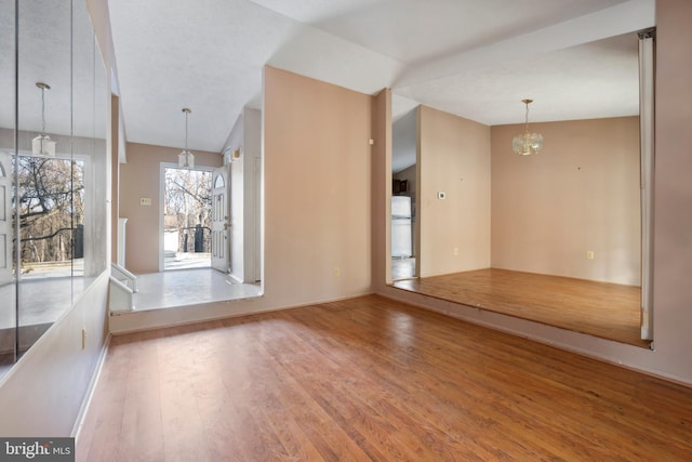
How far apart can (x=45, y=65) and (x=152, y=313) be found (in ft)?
8.43

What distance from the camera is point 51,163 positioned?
1.25 meters

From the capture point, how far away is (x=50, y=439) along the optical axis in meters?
1.14

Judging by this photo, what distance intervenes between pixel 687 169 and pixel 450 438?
2385 millimetres

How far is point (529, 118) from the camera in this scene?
5242mm

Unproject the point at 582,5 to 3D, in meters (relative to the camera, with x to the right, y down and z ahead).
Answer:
(2.10, -2.00, 2.75)

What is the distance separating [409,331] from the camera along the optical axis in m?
3.08

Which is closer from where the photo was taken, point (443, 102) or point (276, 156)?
point (276, 156)

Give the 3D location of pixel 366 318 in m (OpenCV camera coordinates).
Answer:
(0.23, 0.99, 3.49)

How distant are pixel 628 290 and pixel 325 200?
4.33 meters

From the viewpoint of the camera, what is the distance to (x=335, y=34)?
11.4 ft

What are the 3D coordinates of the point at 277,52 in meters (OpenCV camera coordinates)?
(-0.78, -2.02, 3.51)

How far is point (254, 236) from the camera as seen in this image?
15.9 feet

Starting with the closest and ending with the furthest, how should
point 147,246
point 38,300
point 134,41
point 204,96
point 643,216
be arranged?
point 38,300, point 643,216, point 134,41, point 204,96, point 147,246

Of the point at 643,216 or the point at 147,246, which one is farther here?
the point at 147,246

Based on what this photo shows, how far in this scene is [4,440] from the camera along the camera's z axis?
0.83 metres

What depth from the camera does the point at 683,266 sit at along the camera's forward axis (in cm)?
213

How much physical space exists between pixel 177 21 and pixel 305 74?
149 cm

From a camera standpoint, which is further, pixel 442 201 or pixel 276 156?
pixel 442 201

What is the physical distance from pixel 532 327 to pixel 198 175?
8617 millimetres

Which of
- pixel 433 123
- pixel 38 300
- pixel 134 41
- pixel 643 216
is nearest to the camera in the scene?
pixel 38 300

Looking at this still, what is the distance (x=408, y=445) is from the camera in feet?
4.88

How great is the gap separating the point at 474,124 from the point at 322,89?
126 inches
